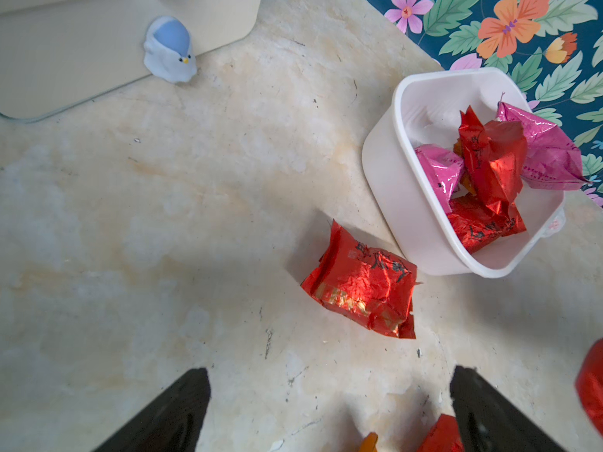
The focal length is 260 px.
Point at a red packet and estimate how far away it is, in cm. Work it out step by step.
Pixel: (361, 282)
Edge pixels: (320, 259), (411, 305)
Size in the image = sqrt((411 - 320)**2 + (305 - 259)**2) = 102 px
Actual size ~ 7.0 cm
Depth = focal length * actual size / size in the image = 260 * 7.0 / 102 = 17.8 cm
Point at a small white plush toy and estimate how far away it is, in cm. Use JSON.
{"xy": [167, 45], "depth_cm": 14.8}
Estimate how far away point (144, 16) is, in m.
0.14
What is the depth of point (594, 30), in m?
0.34
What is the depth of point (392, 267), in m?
0.19
